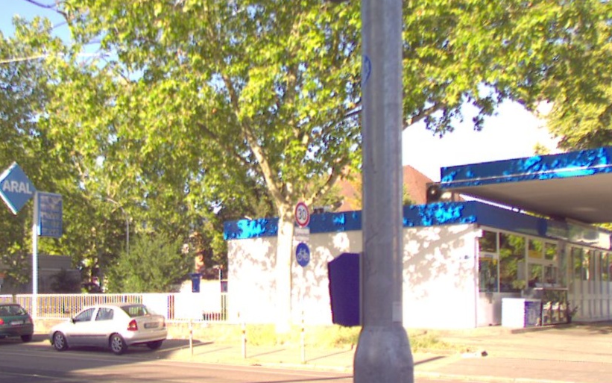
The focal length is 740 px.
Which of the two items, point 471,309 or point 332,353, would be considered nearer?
point 332,353

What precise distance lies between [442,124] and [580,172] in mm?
3919

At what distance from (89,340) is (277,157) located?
8.69 m

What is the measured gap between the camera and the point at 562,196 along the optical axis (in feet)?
89.1

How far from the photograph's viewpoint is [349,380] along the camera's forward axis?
549 inches

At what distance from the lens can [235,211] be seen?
71.3 metres

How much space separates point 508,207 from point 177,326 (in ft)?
43.8

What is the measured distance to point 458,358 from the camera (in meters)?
17.8

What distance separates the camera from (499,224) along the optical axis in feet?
83.7

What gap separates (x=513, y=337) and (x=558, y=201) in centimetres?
846

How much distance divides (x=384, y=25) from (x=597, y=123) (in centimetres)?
5457

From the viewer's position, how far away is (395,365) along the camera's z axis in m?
16.8

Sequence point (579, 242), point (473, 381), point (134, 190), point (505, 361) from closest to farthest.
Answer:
point (473, 381), point (505, 361), point (579, 242), point (134, 190)

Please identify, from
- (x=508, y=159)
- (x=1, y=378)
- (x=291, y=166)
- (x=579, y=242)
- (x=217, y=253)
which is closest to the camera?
(x=1, y=378)

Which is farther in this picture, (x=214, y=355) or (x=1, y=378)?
(x=214, y=355)

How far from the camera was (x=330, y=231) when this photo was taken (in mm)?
26405

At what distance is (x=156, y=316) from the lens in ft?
69.2

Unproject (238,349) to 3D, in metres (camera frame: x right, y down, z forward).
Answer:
(-1.93, 4.34, 20.91)

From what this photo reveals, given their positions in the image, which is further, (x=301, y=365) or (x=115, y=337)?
(x=115, y=337)

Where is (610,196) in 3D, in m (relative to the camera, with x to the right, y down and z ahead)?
(10.24, 0.29, 27.68)

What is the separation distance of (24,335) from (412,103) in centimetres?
2502

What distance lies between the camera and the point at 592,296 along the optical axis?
3583 centimetres

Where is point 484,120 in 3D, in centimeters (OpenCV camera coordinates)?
(482, -183, 2217)
